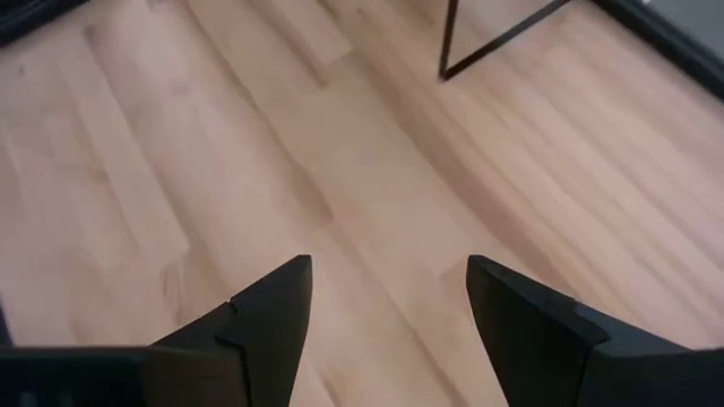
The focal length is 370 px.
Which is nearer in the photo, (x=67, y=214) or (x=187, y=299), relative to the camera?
(x=187, y=299)

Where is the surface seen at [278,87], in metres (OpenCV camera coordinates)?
(-0.094, -0.138, 0.431)

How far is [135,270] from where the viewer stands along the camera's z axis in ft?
1.23

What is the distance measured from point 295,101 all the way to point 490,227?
0.25 m

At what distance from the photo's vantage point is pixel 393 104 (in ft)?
1.34

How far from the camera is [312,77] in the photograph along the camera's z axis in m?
0.43

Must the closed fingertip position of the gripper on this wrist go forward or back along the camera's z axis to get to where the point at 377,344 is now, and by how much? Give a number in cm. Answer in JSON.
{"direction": "forward", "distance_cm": 22.3}

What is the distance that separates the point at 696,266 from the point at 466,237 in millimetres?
201

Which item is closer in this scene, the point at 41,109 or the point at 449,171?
the point at 449,171

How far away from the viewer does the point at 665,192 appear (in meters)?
0.35

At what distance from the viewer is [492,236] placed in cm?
35.3

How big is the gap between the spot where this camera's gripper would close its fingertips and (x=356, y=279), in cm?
24.8

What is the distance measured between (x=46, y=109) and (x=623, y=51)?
0.68 metres

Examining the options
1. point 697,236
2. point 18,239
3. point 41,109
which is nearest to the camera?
point 697,236

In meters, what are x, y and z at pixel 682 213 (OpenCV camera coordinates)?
(0.303, 0.007, 0.343)

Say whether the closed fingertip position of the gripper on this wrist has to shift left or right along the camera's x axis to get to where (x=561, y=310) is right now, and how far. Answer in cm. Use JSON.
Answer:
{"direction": "right", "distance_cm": 2.8}

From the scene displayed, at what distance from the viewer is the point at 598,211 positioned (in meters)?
0.35

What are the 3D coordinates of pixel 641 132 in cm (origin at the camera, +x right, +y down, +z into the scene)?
(28.6, -7.4, 37.1)

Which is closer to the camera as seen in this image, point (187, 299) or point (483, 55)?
point (187, 299)

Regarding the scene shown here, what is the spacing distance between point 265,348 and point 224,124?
397mm

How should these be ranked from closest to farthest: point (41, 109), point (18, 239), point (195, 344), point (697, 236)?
point (195, 344)
point (697, 236)
point (18, 239)
point (41, 109)

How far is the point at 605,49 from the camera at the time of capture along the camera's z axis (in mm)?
405

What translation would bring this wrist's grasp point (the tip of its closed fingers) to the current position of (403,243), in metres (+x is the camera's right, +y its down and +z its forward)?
(0.032, 0.018, 0.249)

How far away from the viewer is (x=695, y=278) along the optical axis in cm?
32.4

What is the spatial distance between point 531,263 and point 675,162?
18.0cm

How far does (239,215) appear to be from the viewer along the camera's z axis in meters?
0.38

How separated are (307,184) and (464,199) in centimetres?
16.1
